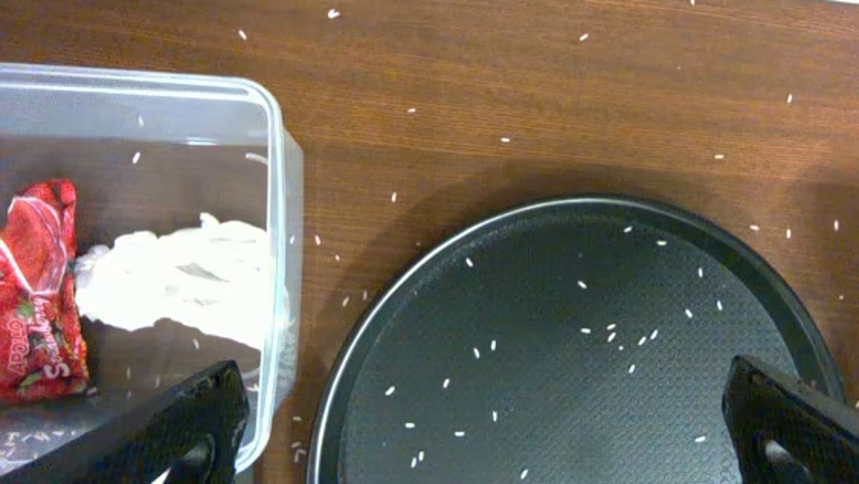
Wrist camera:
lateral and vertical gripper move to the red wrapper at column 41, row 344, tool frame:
Left by 26.6 cm, down by 12.8 cm
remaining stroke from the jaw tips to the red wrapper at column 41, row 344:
15.5 cm
